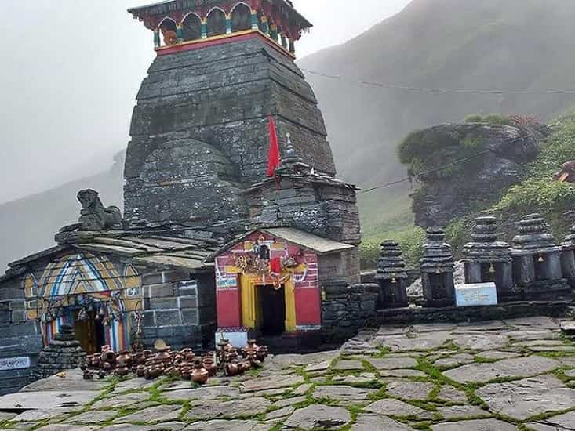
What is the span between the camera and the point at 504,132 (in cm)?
2605

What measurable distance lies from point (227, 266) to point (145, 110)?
365 inches

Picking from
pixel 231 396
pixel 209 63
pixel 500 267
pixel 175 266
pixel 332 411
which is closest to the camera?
pixel 332 411

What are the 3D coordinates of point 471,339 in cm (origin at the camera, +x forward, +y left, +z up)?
(827, -254, -172)

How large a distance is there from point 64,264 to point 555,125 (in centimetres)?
2494

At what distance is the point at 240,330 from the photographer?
1095 cm

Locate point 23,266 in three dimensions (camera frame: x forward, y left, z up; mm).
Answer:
(13247, 5929, -1135)

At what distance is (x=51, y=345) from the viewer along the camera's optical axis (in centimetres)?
1104

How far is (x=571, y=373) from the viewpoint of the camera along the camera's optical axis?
605cm

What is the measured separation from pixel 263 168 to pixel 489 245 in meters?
7.96

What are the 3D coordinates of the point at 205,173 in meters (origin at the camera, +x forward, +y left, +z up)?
(16.53, 2.27, 1.17)

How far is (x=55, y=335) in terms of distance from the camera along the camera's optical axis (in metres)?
11.8

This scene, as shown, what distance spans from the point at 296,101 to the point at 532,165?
38.8 feet

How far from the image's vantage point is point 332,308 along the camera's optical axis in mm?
10538

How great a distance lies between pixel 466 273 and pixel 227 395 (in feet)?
18.0

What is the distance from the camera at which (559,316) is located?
942 centimetres

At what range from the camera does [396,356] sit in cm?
770

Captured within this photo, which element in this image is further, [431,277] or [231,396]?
[431,277]

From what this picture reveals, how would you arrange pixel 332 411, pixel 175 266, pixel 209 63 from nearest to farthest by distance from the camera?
pixel 332 411 → pixel 175 266 → pixel 209 63

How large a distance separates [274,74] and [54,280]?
8.97m

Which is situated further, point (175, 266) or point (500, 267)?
point (175, 266)

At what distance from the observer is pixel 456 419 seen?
501cm

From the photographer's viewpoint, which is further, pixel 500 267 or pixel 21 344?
pixel 21 344
